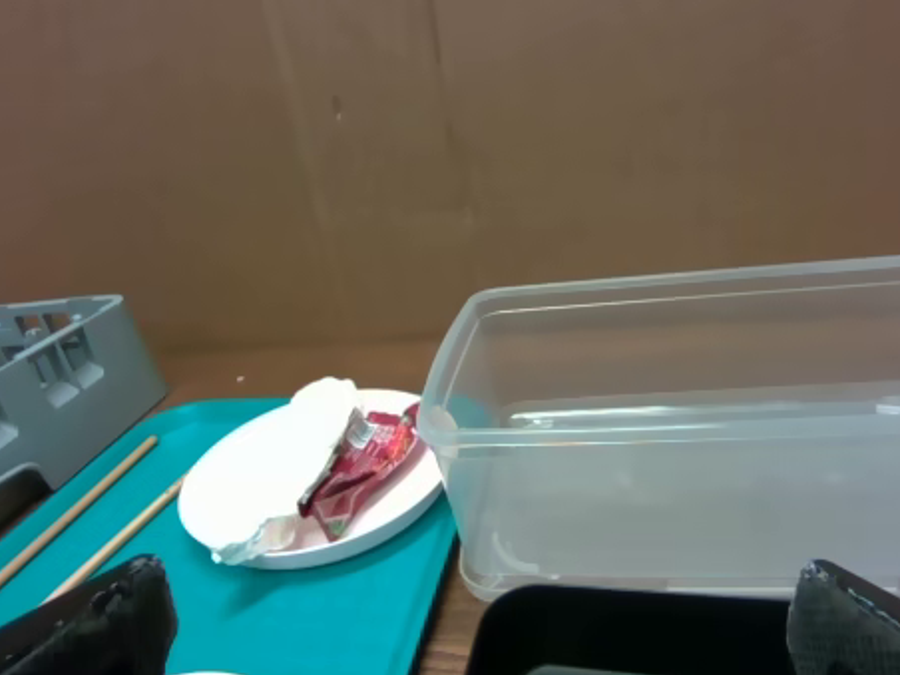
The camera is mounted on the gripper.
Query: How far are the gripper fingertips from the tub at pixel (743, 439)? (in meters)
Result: approximately 0.206 m
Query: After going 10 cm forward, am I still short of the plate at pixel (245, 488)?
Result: yes
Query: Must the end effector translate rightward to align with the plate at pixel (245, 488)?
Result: no
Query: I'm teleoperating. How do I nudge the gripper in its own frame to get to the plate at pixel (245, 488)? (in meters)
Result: left 0.154 m, then down 0.184 m, then forward 0.277 m
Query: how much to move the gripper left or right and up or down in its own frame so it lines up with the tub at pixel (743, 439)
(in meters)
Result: right 0.110 m, then down 0.072 m
